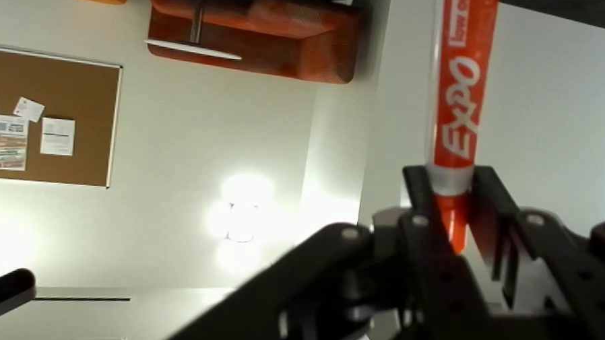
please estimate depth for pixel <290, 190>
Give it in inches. It's about 201.5 in away.
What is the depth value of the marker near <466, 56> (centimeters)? Maybe 13.5 cm.
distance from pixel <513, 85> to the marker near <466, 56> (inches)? Estimated: 162.8 in.
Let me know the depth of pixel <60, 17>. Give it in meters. 4.363 m from the camera.
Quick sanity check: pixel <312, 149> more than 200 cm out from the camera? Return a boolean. true
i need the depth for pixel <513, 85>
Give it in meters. It's roughly 3.858 m from the lens.
